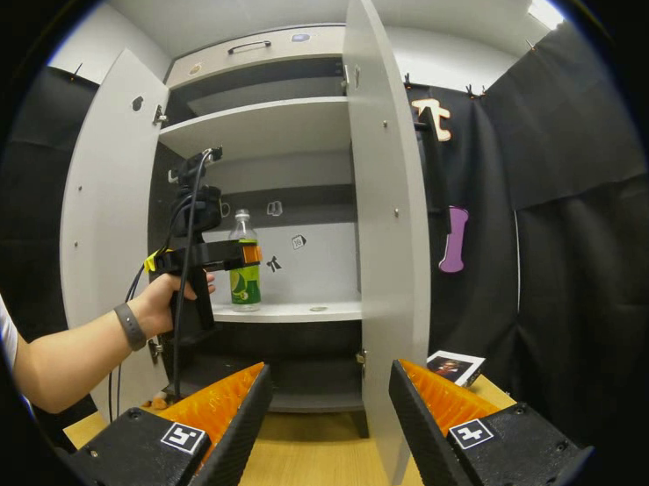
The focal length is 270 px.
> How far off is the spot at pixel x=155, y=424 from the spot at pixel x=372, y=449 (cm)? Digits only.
47
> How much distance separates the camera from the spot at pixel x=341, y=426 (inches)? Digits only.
17
